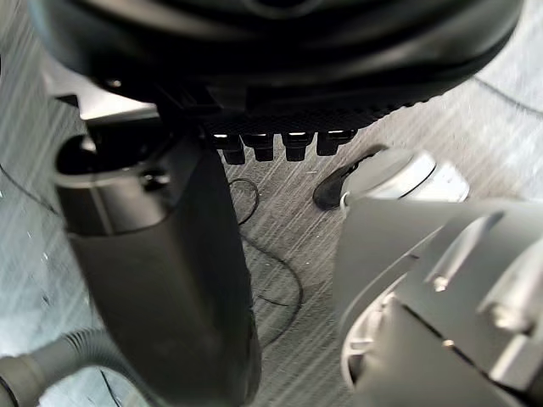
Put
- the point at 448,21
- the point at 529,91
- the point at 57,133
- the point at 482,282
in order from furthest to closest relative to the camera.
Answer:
the point at 57,133 > the point at 529,91 > the point at 482,282 > the point at 448,21

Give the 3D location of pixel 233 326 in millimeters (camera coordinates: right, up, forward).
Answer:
(-11, -30, 65)

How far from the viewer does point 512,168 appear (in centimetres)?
52.3

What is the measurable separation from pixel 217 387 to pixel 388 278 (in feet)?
0.354

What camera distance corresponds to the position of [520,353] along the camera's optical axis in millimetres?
76

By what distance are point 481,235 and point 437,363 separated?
0.059 metres

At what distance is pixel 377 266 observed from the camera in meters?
0.152

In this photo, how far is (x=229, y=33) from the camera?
0.140ft

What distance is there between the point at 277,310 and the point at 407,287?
588 millimetres

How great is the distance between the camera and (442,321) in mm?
102

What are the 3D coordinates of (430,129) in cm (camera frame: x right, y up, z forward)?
(32.2, 16.2, 53.5)

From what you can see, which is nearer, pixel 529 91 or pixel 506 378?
pixel 506 378

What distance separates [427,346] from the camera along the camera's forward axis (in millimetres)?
103

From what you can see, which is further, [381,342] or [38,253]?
[38,253]

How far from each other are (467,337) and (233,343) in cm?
8.4

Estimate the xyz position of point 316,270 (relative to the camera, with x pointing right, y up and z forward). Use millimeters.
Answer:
(99, -156, 629)

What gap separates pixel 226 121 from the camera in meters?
0.070

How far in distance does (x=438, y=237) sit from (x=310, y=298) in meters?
0.557

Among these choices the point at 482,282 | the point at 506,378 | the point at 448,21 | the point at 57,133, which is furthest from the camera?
the point at 57,133

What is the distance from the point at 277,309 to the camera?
26.13 inches

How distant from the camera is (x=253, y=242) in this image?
644 millimetres

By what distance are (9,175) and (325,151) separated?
1018mm
